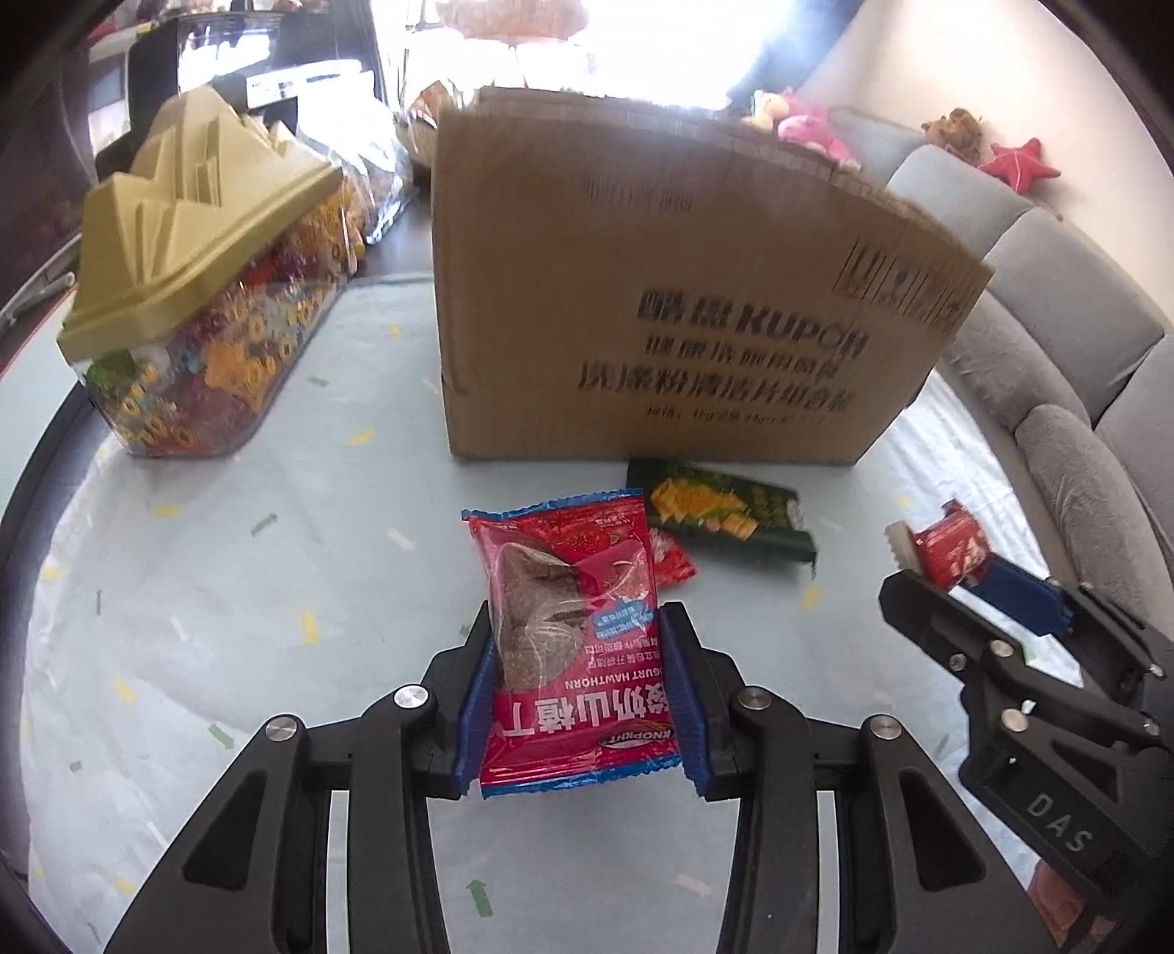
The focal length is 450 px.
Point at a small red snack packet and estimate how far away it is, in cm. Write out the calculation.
Pixel: (670, 561)
Opposite edges: (661, 529), (678, 583)
Size in pixels = sqrt((678 - 661)^2 + (583 - 529)^2) = 57 px
Physical size ≈ 2.2 cm
Depth = focal length * physical size / size in pixels = 450 * 2.2 / 57 = 17.4 cm
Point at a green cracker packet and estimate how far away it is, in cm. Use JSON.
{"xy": [695, 501], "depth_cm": 18.1}
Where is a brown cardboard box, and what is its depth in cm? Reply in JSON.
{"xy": [654, 282], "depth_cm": 13.1}
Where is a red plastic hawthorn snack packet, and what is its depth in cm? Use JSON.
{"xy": [580, 707], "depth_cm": 10.4}
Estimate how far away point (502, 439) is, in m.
0.188
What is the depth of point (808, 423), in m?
0.198
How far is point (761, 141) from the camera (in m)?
0.090
